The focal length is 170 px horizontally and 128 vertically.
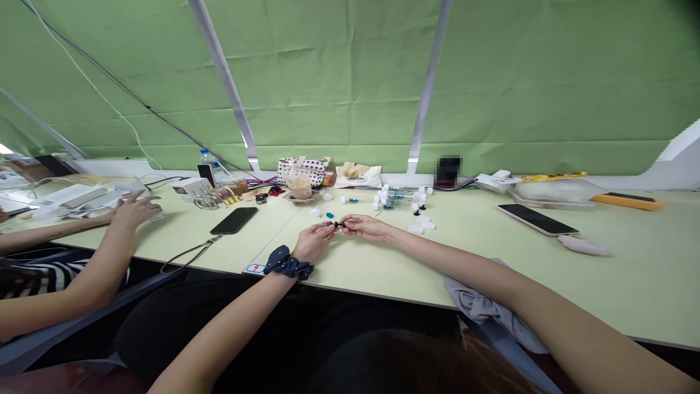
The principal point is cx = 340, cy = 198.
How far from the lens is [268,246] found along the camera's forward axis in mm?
447

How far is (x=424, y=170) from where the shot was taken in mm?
719

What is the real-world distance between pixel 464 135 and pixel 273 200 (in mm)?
769

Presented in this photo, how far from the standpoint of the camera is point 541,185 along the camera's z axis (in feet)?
1.822

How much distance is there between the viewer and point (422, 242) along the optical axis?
1.117 feet

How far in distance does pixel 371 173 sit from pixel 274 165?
460mm

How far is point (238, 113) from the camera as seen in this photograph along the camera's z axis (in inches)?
30.86

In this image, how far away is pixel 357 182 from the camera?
744mm

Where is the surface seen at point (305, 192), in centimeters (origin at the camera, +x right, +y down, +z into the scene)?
(-12.3, -2.6, 60.8)

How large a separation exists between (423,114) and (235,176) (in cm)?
81.6

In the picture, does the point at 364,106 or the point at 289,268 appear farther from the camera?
the point at 364,106

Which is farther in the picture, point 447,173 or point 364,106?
point 447,173

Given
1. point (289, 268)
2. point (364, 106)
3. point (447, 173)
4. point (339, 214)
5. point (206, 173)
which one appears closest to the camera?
point (289, 268)

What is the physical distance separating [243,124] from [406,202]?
0.856 metres

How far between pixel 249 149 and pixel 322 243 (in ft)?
2.535

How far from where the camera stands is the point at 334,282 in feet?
1.124

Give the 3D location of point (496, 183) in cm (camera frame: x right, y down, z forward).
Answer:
(52.7, -6.3, 58.7)

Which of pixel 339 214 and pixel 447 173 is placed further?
pixel 447 173

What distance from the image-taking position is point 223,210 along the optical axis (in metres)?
0.664

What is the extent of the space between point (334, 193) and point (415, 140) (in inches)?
17.23

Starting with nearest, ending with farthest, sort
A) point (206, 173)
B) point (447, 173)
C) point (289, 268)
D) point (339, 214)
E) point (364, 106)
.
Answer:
point (289, 268) → point (339, 214) → point (364, 106) → point (447, 173) → point (206, 173)

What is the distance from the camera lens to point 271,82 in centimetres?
64.1

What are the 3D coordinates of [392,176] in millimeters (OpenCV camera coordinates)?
(227, -122, 757)
